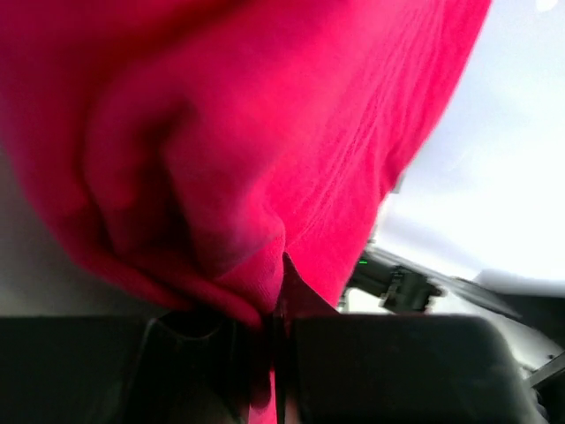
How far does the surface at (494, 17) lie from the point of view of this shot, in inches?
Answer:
21.9 in.
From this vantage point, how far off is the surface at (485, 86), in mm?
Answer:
628 mm.
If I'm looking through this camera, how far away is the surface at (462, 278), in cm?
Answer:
94.5 cm.
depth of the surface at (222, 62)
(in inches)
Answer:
3.3 in.
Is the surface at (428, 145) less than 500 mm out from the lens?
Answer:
Nope.
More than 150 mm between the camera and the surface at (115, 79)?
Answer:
Nope.
